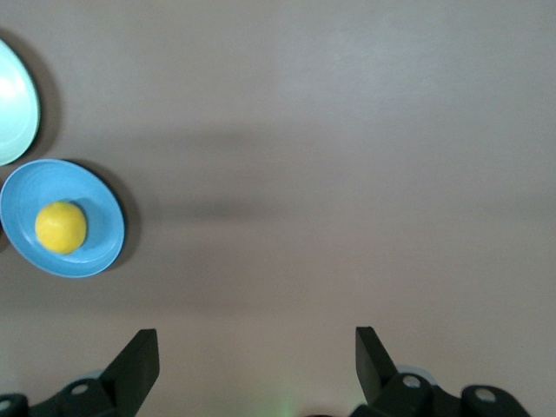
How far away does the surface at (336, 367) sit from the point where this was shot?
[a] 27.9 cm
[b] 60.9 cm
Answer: b
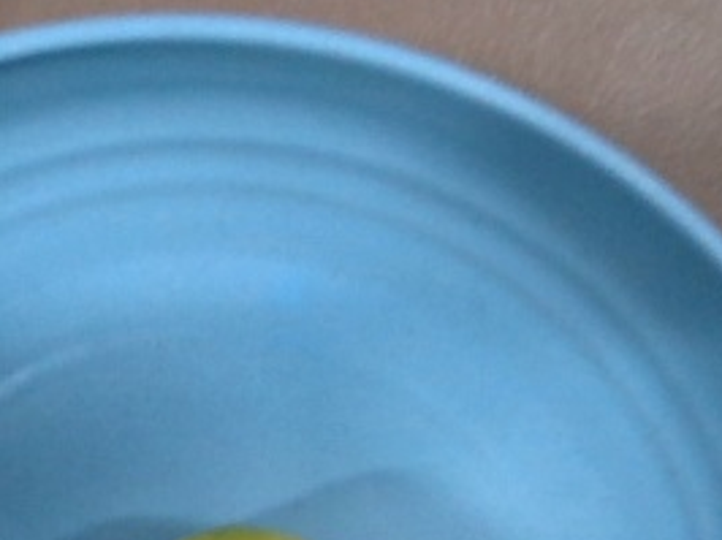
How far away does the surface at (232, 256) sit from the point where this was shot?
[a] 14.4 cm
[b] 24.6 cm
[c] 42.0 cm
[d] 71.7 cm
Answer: a
